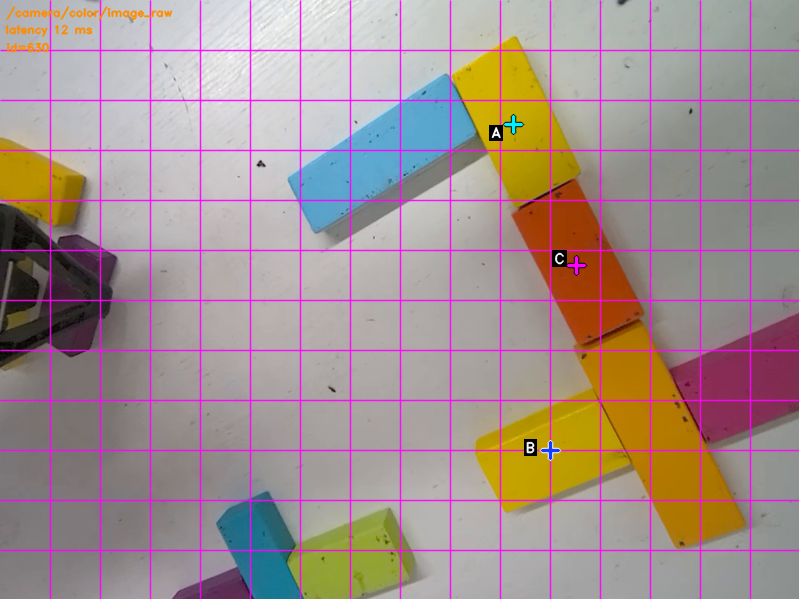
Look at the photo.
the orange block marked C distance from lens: 21.4 centimetres
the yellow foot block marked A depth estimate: 21.2 centimetres
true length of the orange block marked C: 6.1 centimetres
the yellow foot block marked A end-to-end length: 6.0 centimetres
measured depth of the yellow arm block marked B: 22.7 centimetres
